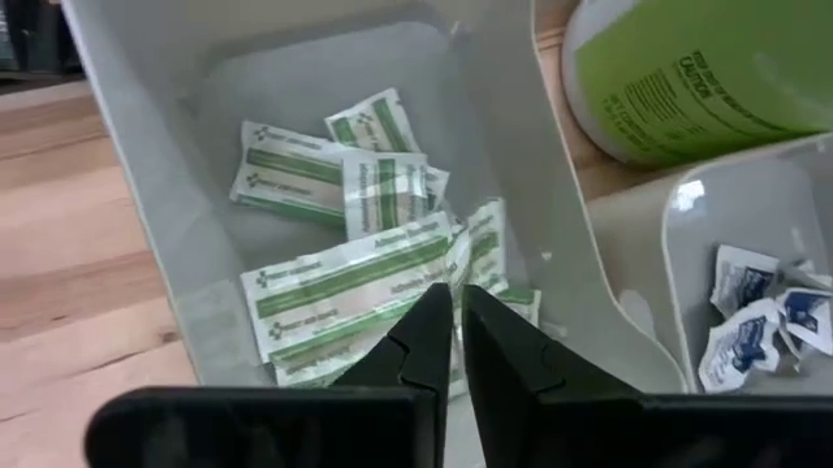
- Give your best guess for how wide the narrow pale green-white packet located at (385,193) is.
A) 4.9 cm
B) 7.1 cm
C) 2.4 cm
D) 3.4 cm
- D
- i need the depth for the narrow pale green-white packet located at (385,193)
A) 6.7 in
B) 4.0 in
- A
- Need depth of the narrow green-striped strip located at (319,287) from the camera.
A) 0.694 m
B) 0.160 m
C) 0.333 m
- B
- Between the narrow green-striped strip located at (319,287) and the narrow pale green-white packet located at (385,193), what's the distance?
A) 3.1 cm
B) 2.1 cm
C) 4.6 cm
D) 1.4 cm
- C
